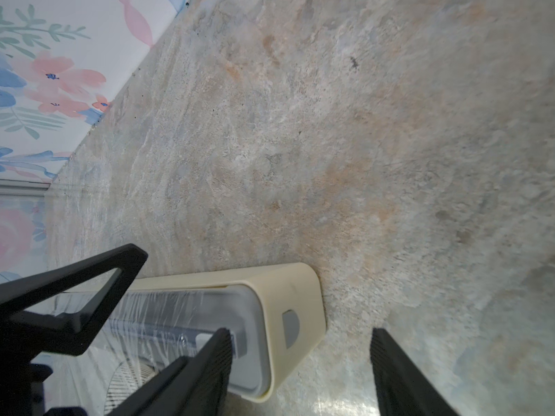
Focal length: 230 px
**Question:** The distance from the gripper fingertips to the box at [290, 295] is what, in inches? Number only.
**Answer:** 1.3

